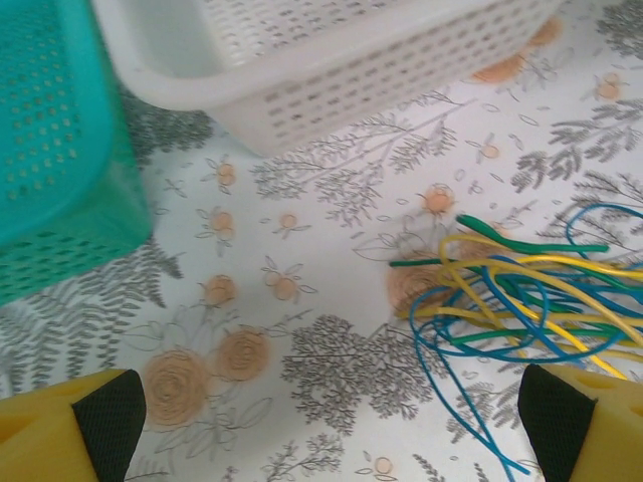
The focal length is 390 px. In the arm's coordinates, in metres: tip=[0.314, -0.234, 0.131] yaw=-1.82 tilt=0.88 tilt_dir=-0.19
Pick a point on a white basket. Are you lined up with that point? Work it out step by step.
White basket: pixel (332, 90)
Going straight down, the gripper lands at: (350, 401)
Gap right in the image ≈ -0.001 m
Gap up in the image ≈ 0.141 m
Image right, in the arm's axes = (cos(yaw), sin(yaw)) = (cos(-1.82), sin(-1.82)) = (-0.247, -0.969)
Image up, in the arm's axes = (-sin(yaw), cos(yaw)) = (0.969, -0.247)
Move = gap right * image right + gap up * image up = -0.001 * (-0.247, -0.969) + 0.141 * (0.969, -0.247) = (0.137, -0.034) m
New position = tip + move = (0.314, -0.234) + (0.137, -0.034) = (0.451, -0.268) m
Length of the move = sqrt(0.137^2 + (-0.034)^2) = 0.141 m
Lined up (within 0.02 m)? 0.141 >= 0.02, so no
